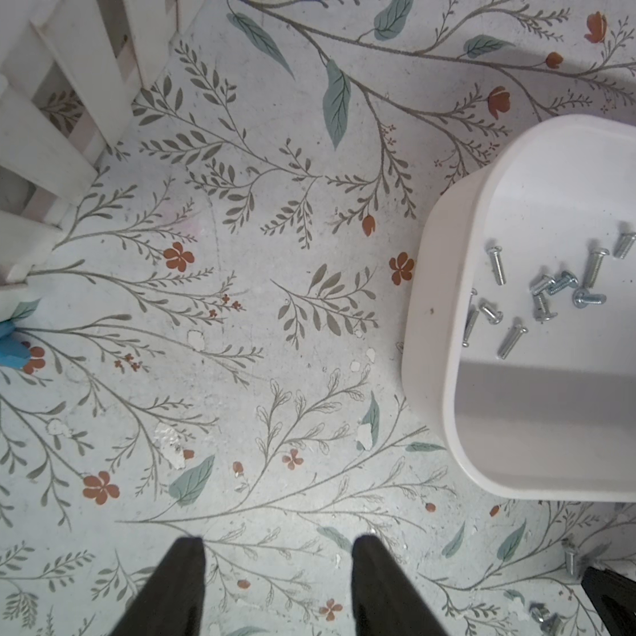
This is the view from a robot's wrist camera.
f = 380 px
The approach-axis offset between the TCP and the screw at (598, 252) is 17 cm.
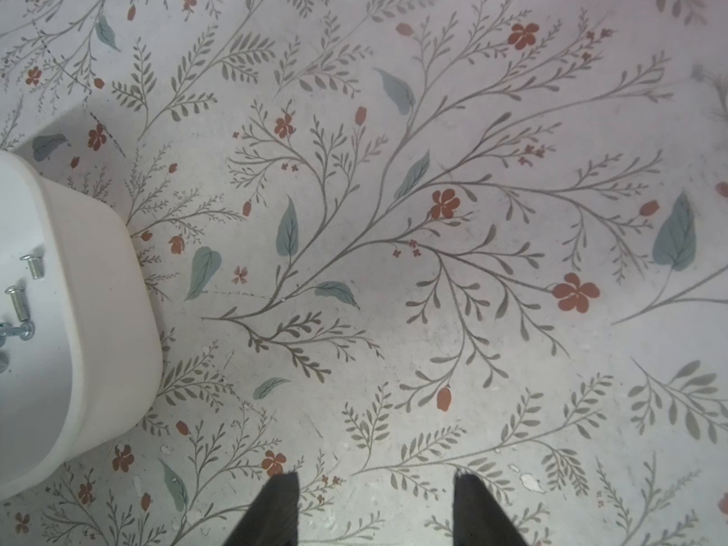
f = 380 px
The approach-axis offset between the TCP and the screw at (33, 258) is 17 cm.
